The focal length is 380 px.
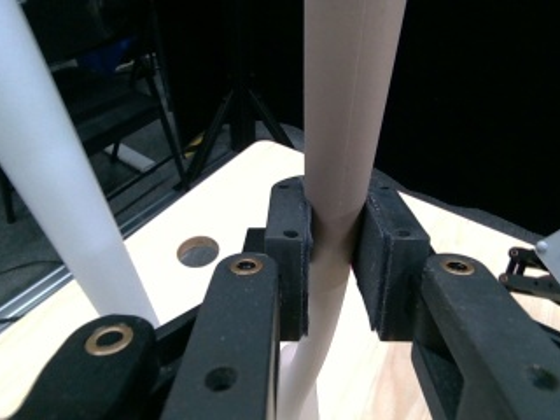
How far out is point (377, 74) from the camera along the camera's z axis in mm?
70

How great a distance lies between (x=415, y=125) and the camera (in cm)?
123.6

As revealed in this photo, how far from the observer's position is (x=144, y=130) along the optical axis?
5.947 ft

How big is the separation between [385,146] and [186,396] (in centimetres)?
138.6

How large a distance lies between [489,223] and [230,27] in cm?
113.0

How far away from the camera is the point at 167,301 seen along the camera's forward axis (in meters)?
0.41

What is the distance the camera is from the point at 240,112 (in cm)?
154.7

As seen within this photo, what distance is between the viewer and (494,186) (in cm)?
119.7

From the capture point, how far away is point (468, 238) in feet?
1.61

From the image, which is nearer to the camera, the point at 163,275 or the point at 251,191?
the point at 163,275

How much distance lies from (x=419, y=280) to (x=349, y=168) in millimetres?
29

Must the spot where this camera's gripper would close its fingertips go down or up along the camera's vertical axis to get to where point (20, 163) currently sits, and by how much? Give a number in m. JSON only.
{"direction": "up", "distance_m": 0.018}

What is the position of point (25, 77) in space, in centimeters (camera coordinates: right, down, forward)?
(-5.7, -3.0, 8.8)

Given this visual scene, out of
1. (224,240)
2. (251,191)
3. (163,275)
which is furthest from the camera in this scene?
(251,191)

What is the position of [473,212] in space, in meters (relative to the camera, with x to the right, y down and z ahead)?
(0.679, 0.009, 1.288)

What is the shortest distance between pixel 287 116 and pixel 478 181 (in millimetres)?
801

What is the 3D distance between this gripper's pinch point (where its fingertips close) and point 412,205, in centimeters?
45.9

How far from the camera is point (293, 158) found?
0.61m

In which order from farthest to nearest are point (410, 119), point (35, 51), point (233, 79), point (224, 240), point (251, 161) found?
1. point (233, 79)
2. point (410, 119)
3. point (251, 161)
4. point (224, 240)
5. point (35, 51)

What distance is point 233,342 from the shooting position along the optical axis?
0.06 meters

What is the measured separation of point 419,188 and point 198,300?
3.733 feet

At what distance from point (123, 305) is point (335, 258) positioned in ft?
0.27

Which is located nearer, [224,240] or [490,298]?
[490,298]

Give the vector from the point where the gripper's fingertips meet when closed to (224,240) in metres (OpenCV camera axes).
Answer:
(-0.085, 0.032, 0.366)

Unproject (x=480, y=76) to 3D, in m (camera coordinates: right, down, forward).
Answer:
(0.568, -0.380, 1.036)

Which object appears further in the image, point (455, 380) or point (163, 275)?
point (163, 275)

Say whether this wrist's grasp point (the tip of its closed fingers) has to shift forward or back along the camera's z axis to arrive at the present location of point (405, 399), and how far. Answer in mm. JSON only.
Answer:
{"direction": "forward", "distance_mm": 226}
